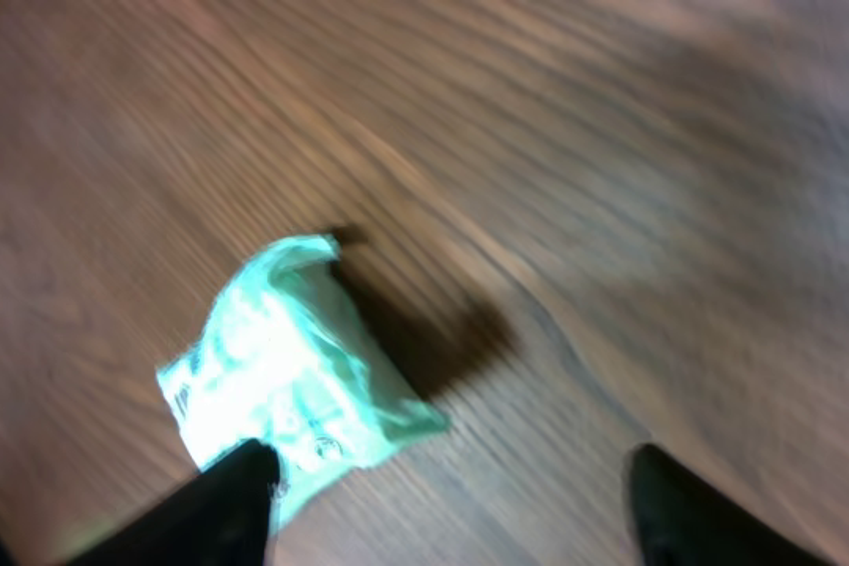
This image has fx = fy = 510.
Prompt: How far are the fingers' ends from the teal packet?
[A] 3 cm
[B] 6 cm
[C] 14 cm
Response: B

